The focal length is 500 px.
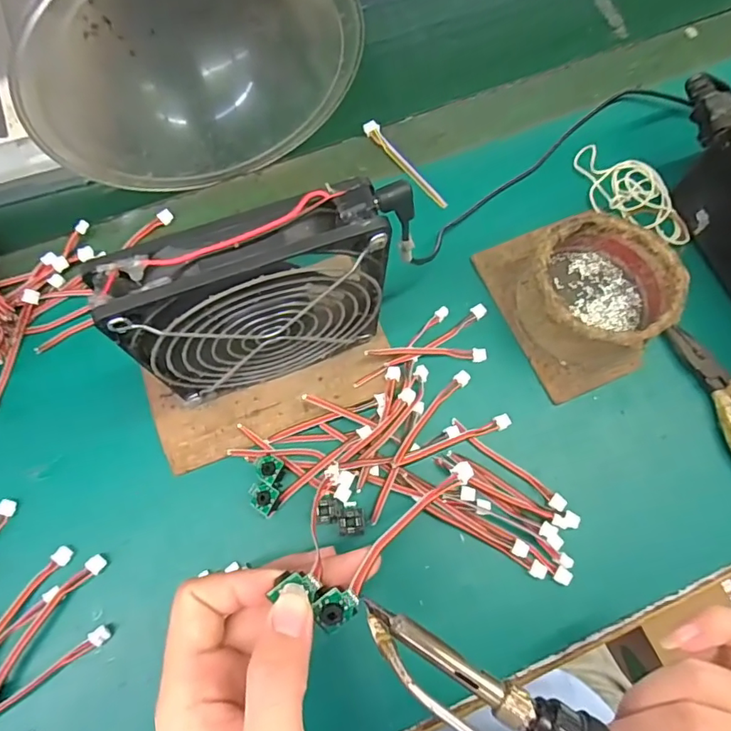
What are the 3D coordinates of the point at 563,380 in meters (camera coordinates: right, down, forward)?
(0.121, 0.009, 0.308)

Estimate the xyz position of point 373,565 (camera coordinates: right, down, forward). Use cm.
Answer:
(0.3, 7.7, 19.2)

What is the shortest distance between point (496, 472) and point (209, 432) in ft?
0.551

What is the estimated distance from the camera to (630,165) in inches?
14.10

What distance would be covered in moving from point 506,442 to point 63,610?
258 millimetres

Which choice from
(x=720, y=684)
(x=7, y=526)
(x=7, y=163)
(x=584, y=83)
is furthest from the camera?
(x=584, y=83)

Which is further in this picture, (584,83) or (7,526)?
(584,83)

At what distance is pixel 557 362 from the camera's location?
309 mm

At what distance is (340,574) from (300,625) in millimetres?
24

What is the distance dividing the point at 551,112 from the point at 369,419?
268 mm

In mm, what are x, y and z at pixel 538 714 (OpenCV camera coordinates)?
(57, 114, 163)

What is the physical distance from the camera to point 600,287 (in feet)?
1.068

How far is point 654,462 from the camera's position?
30.0 cm

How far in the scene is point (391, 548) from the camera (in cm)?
27.1

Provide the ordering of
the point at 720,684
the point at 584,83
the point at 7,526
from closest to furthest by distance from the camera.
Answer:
the point at 720,684 < the point at 7,526 < the point at 584,83

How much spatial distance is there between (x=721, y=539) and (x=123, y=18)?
45.1cm

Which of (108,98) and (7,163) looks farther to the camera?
(7,163)

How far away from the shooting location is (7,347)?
0.974 ft

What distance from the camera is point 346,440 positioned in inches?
11.18

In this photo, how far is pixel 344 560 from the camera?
191 millimetres

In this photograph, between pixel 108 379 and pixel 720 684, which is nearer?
pixel 720 684

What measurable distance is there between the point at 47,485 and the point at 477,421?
0.249 metres

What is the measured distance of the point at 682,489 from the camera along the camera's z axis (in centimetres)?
29.4
